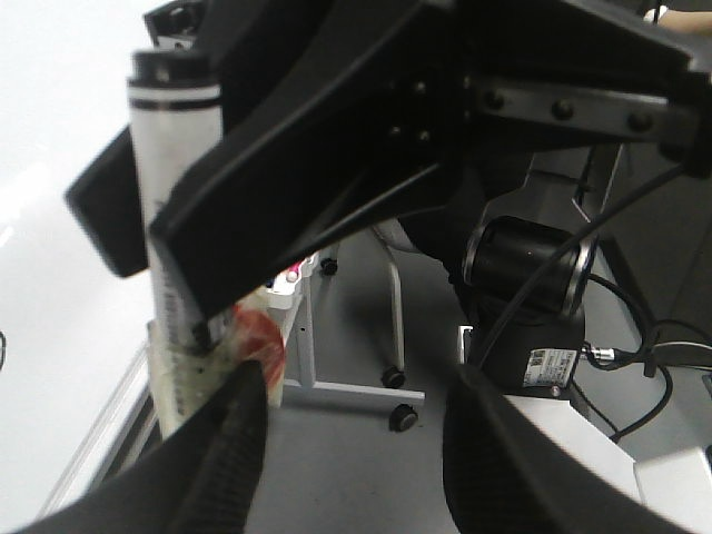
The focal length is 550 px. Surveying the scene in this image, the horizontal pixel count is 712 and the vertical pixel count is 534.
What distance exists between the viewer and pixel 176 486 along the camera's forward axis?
0.069m

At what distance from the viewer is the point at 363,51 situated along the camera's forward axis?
0.343 ft

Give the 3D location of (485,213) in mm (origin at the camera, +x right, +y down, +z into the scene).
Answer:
(111, -27, 472)

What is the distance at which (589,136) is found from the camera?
0.407ft

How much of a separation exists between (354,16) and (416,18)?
1.3 centimetres

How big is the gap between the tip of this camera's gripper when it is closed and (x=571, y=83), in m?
0.084

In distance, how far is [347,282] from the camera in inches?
70.16

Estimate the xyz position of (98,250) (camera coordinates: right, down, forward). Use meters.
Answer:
(-0.046, 0.001, 0.098)

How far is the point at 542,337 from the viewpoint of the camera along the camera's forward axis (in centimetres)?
46.9

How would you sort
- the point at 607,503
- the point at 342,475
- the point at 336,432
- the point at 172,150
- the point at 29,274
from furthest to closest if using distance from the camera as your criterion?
the point at 336,432
the point at 342,475
the point at 29,274
the point at 172,150
the point at 607,503

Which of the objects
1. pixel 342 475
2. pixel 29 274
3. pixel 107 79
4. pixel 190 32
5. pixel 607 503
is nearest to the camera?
pixel 607 503

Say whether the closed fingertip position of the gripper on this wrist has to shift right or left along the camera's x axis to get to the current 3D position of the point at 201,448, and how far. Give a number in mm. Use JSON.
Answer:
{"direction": "left", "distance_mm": 22}

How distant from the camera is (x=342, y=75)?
4.04 inches

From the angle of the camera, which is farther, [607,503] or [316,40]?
[316,40]

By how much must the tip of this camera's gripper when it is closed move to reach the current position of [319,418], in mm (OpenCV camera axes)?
(-93, 407, 1277)

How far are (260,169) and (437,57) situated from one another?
4.8 centimetres

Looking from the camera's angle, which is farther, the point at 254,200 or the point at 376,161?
the point at 376,161

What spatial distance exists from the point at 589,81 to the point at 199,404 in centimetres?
10.6

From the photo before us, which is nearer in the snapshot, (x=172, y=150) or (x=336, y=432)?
(x=172, y=150)

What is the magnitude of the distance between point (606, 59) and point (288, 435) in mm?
1354

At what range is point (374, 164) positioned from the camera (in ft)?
0.408

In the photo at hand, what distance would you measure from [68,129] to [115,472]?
26.9 centimetres

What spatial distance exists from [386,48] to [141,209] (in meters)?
0.055

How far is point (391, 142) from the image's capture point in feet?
0.414

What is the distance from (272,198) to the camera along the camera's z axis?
0.100 m

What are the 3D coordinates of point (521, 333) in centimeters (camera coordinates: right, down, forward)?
(13.9, 7.5, 46.6)

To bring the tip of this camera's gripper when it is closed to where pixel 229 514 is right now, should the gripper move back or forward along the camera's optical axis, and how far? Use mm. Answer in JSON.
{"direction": "back", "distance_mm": 28}
